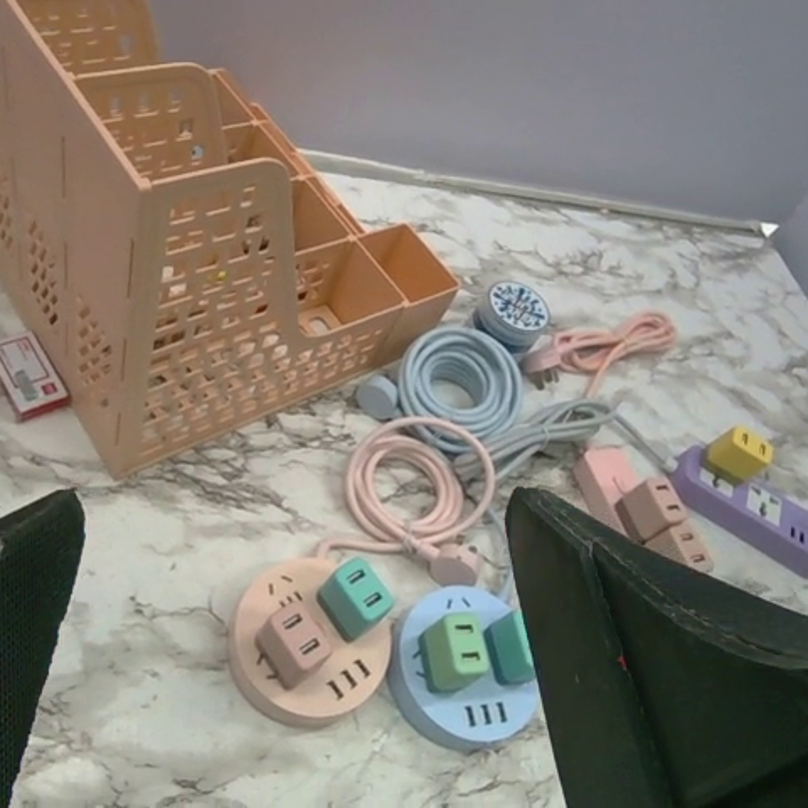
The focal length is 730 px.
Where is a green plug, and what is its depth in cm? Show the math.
Pixel: (451, 643)
Edges: (449, 615), (460, 688)
Size in pixels = √((460 − 449)² + (688 − 615)²) = 74 px
Physical size ≈ 4.5 cm
Distance from the camera = focal length × physical size ÷ size in pixels = 730 × 4.5 ÷ 74 = 44.4 cm
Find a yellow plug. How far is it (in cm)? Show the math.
Pixel: (738, 453)
Edges: (719, 474), (758, 435)
Size in pixels = √((758 − 719)² + (474 − 435)²) = 55 px
Physical size ≈ 4.8 cm
Distance from the camera = focal length × physical size ÷ size in pixels = 730 × 4.8 ÷ 55 = 63.7 cm
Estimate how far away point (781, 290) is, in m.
0.944
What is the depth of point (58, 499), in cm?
13.4
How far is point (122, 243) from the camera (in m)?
0.361
